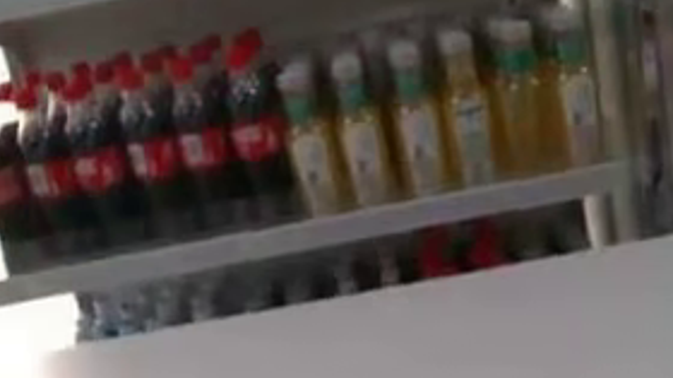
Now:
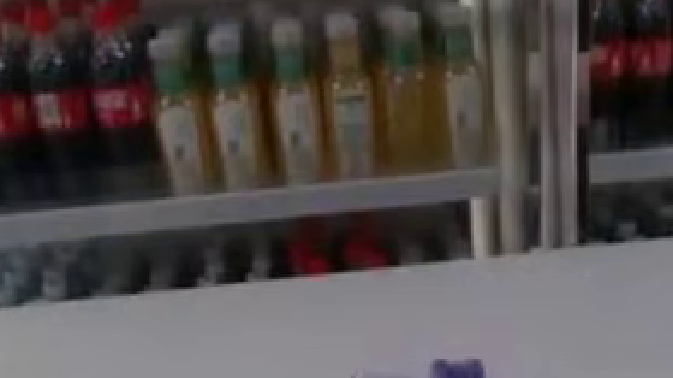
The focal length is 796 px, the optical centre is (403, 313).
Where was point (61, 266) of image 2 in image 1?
[204, 293]
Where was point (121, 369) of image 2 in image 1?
[326, 362]
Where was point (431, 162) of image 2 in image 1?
[550, 163]
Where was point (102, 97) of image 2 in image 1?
[239, 132]
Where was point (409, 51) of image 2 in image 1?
[522, 59]
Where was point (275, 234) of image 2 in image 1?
[402, 244]
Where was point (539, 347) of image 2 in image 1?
out of view
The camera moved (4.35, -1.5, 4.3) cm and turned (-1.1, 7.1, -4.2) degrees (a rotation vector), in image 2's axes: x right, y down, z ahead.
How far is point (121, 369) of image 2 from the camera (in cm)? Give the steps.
Match in image 1: (326, 362)
Lens distortion: small
Without the rotation = (326, 362) rotated by (1.1, -7.1, 4.2) degrees = (222, 338)
Shift in x = 222 - 121 = 101 px
Pixels from centre = 222 - 403 = -181 px
Depth = (focal length * move right - pixels from centre * move ahead) / shift = (796 * 4.35 - (-181) * 4.3) / 101 = (3462.6 - (-778.3)) / 101 = 4240.9 / 101 = 42.0 cm
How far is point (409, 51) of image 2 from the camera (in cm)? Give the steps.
Match in image 1: (522, 59)
Lens distortion: small
Without the rotation = (522, 59) rotated by (1.1, -7.1, 4.2) degrees = (442, 51)
Shift in x = 442 - 409 = 33 px
Pixels from centre = 442 - 403 = 39 px
Depth = (focal length * move right - pixels from centre * move ahead) / shift = (796 * 4.35 - 39 * 4.3) / 33 = (3462.6 - 167.7) / 33 = 3294.9 / 33 = 99.8 cm
